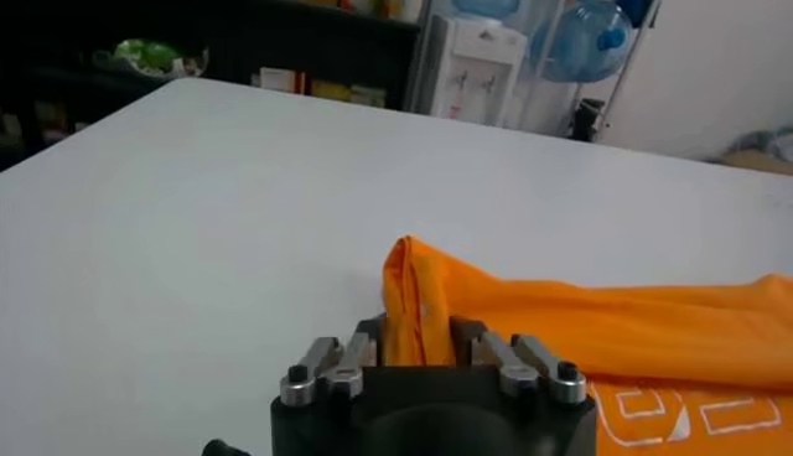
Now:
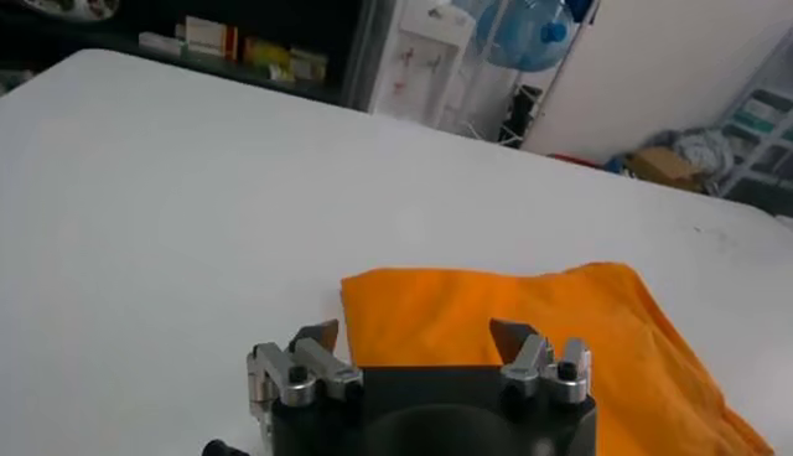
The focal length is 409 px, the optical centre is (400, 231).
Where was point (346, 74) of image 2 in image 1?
[404, 105]
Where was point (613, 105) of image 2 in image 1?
[687, 111]
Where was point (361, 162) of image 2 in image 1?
[416, 150]
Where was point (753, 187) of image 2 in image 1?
out of view
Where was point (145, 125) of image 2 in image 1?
[225, 126]
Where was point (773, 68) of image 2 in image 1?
out of view
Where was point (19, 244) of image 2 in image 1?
[126, 203]
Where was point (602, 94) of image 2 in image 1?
[673, 100]
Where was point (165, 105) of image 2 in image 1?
[241, 112]
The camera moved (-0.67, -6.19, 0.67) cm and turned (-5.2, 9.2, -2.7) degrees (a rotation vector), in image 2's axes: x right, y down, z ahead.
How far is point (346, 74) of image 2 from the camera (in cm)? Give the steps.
Match in image 1: (404, 105)
Lens distortion: small
Without the rotation = (404, 105) rotated by (5.2, -9.2, 2.7) degrees = (344, 60)
Disparity in y = 60 - 74 = -14 px
Pixels from centre = 60 - 231 = -171 px
Depth = (focal length · move down - pixels from centre · move ahead) / disparity = (409 · (-6.19) - (-171) · 0.67) / (-14) = (-2531.71 - (-114.57)) / (-14) = -2417.14 / (-14) = 172.7 cm
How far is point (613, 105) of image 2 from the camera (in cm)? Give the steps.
Match in image 1: (687, 111)
Lens distortion: small
Without the rotation = (687, 111) rotated by (5.2, -9.2, 2.7) degrees = (610, 94)
Disparity in y = 94 - 105 = -11 px
Pixels from centre = 94 - 231 = -137 px
Depth = (focal length · move down - pixels from centre · move ahead) / disparity = (409 · (-6.19) - (-137) · 0.67) / (-11) = (-2531.71 - (-91.79)) / (-11) = -2439.92 / (-11) = 221.8 cm
